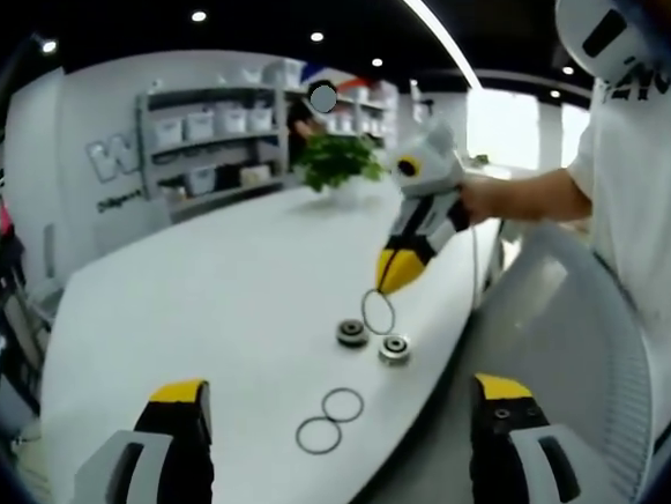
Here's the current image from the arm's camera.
Input: Judging from the image, how far is pixel (248, 251) from pixel (198, 268) in centimeters? A rough figure will do. Digits only.
Output: 15
Input: What is the Euclidean distance between pixel (448, 202) and pixel (274, 162) in centimeters? A rough figure will do. Digits only.
Output: 310
Input: Is the plant located at (337, 160) farther from the camera than pixel (372, 310)? Answer yes or no.
Output: yes
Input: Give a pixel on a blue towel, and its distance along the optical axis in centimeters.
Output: can't see any blue towel
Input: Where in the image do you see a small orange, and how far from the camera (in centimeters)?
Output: small orange not found
